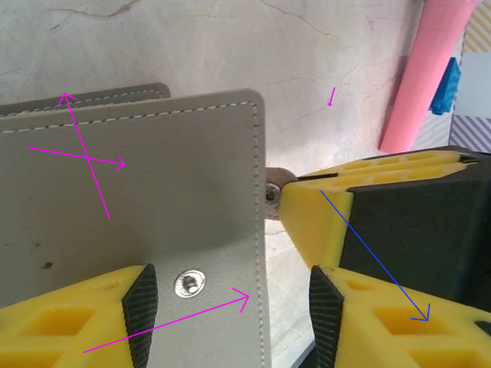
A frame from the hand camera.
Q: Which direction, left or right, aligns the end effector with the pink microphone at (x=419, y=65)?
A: Right
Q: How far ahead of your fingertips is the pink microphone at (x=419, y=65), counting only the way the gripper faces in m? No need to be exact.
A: Around 0.21 metres
